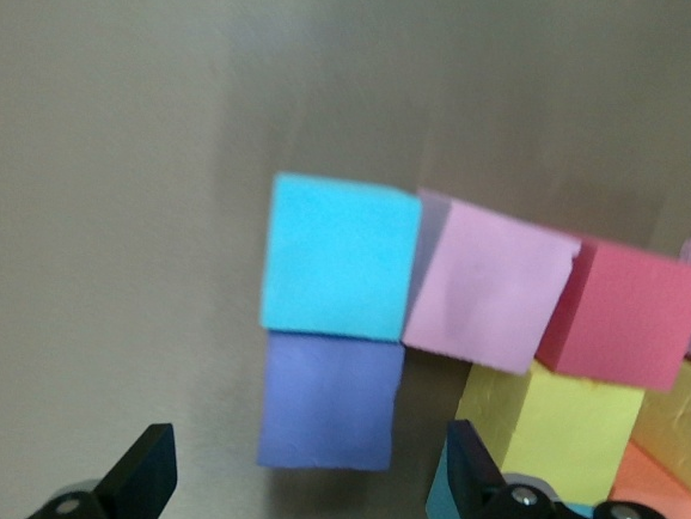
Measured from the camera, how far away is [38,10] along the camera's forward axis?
0.679 feet

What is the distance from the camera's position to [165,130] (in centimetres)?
22.4

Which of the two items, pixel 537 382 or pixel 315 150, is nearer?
pixel 537 382

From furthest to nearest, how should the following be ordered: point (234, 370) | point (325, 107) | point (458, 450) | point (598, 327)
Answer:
point (234, 370)
point (325, 107)
point (598, 327)
point (458, 450)

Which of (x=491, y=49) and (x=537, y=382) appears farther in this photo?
(x=491, y=49)

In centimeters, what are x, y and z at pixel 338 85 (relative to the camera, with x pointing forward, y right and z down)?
(22.6, -0.3, -8.5)

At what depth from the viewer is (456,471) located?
0.135 metres

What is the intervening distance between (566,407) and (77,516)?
0.193 metres

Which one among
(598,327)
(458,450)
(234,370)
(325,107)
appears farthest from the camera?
(234,370)

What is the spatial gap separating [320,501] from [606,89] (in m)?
0.283

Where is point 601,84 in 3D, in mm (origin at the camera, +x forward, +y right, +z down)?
(238, 133, -91)

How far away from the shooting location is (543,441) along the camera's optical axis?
211 millimetres

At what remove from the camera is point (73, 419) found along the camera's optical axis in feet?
0.827

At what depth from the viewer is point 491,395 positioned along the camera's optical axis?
234mm

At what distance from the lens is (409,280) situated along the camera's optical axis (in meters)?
0.198

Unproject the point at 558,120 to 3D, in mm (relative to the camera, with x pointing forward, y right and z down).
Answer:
(240, 111, -73)

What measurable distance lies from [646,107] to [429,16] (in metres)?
0.126

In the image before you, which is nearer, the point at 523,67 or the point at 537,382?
the point at 537,382

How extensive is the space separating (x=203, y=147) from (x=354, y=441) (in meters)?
0.154

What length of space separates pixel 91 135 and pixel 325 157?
114 millimetres

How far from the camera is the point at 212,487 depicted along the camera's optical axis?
27.0cm

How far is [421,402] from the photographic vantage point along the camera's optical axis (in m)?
0.270

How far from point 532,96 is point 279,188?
147 mm
